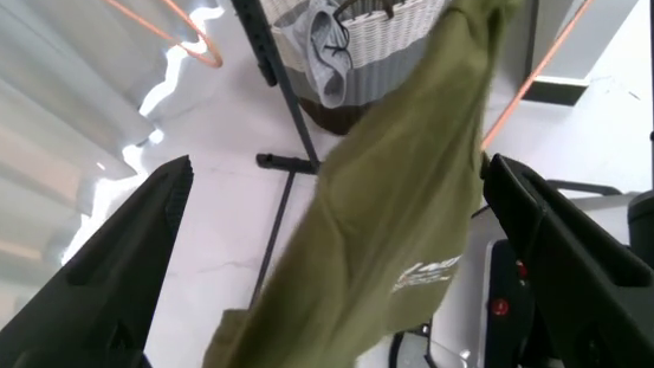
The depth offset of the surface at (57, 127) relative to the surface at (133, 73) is -26.3 centimetres.
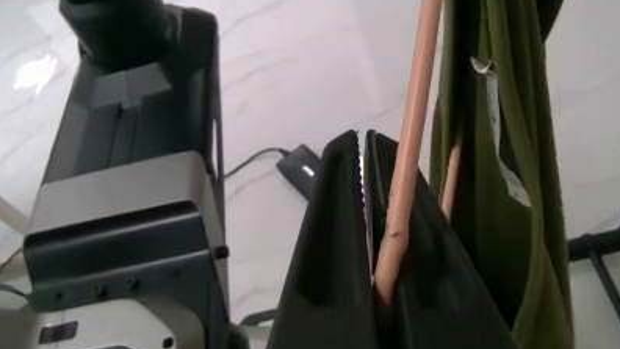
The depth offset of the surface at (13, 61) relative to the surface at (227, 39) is 54.6 centimetres.
